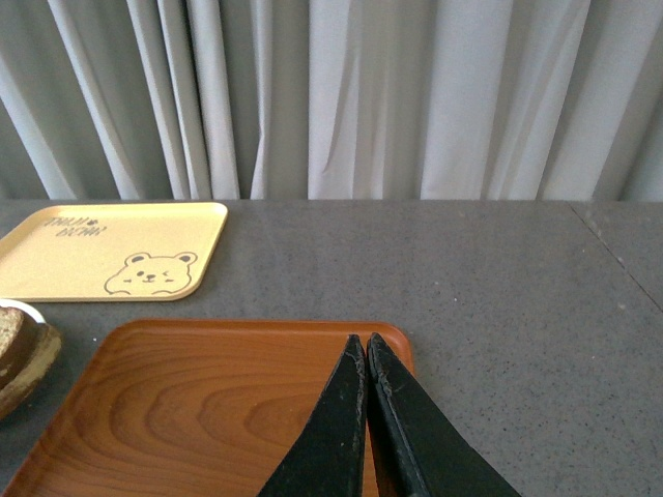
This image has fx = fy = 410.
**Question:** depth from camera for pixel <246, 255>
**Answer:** The camera is 552 mm from pixel <246, 255>.

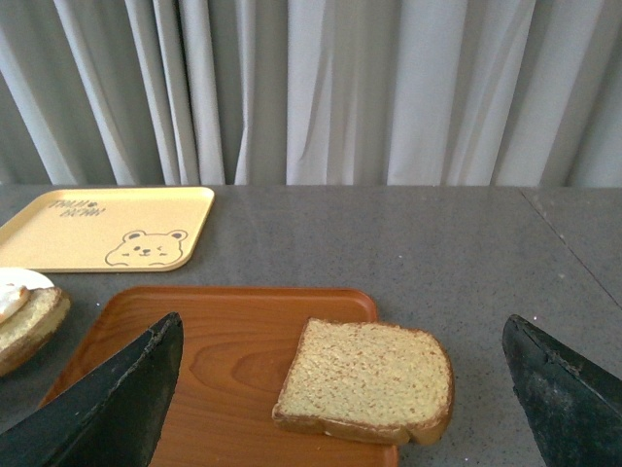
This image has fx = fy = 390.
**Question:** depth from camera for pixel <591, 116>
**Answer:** The camera is 644 mm from pixel <591, 116>.

